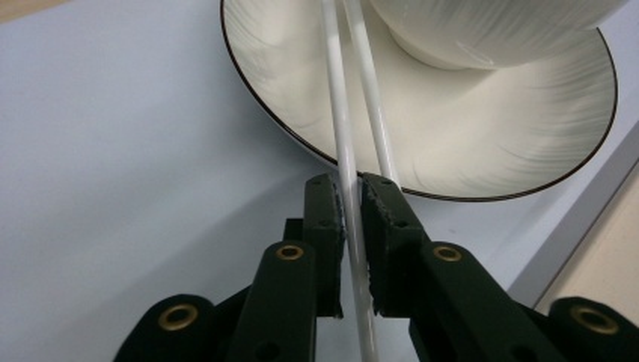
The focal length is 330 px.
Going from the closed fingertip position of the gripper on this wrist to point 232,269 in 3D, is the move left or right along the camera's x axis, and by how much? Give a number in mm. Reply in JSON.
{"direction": "left", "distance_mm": 42}

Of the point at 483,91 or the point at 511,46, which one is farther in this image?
the point at 483,91

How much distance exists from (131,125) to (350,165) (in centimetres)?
10.2

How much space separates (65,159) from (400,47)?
0.533 feet

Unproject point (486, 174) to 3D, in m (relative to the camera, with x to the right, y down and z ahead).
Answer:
(0.071, -0.003, 0.138)

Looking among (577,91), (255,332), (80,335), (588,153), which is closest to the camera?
(255,332)

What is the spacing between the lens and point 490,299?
0.189 feet

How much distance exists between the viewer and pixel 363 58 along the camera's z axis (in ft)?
0.428

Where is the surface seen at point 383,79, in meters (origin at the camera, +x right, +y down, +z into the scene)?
(0.032, -0.051, 0.164)

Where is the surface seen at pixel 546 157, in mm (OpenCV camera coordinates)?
(95, -10, 136)

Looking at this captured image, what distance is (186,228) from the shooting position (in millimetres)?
128

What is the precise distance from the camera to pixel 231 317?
63 millimetres

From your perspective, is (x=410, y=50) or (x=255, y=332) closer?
(x=255, y=332)

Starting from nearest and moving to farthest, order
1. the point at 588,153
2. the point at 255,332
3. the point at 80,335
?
the point at 255,332, the point at 80,335, the point at 588,153

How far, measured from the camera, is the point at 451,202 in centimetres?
14.9

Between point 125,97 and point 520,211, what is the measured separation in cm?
18.9

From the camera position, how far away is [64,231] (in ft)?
0.397

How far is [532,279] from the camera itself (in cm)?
13.6

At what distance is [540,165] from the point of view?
13.4 cm

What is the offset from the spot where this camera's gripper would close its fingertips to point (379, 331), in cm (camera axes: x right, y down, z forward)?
(1.1, 4.6, 0.2)

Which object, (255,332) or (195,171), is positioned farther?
(195,171)

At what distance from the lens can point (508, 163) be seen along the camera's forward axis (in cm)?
14.1

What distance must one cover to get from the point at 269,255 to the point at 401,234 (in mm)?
30

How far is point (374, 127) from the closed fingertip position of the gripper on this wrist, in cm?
3.0

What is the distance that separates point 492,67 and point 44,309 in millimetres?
191

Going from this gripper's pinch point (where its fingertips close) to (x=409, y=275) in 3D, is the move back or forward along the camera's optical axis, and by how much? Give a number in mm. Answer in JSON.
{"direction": "back", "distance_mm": 38}
